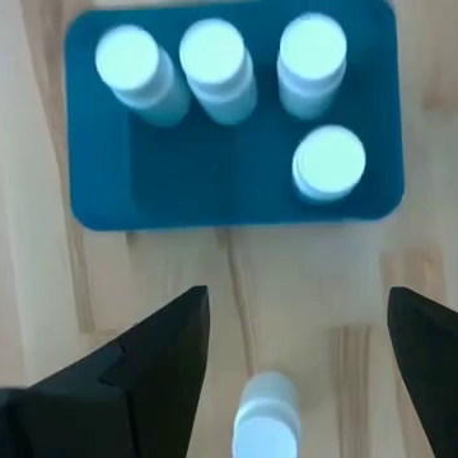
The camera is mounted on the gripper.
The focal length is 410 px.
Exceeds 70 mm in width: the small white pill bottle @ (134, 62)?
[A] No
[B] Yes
A
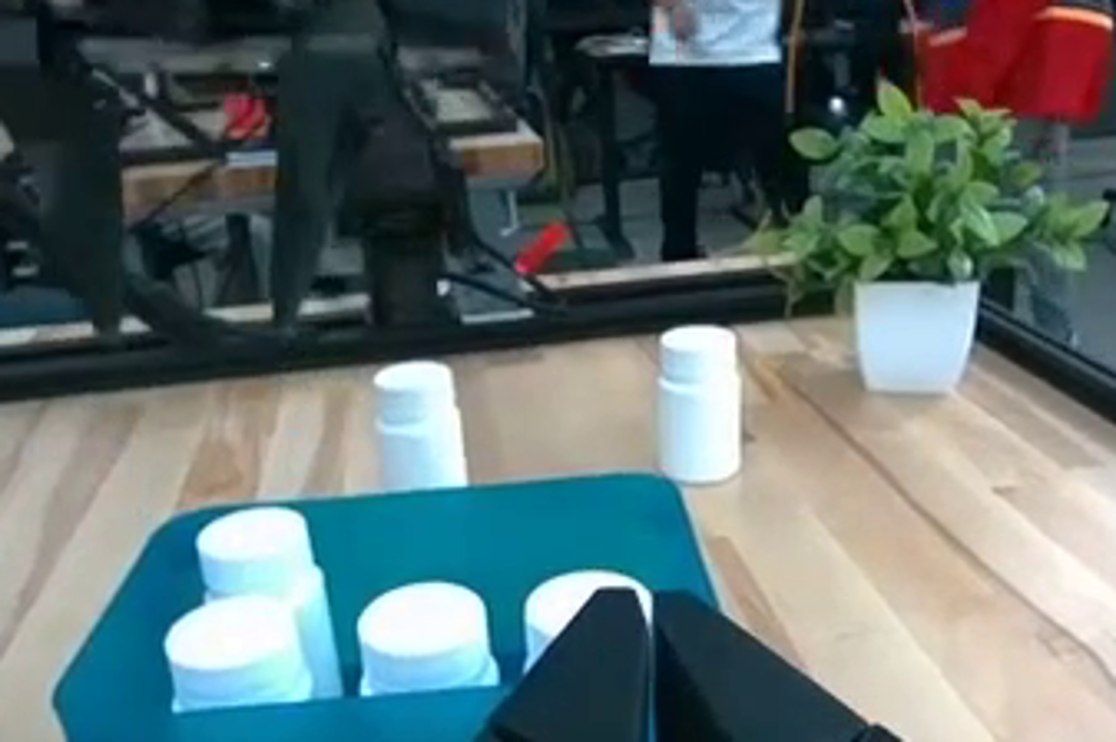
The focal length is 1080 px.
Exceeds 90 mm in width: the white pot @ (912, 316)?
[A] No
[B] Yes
A
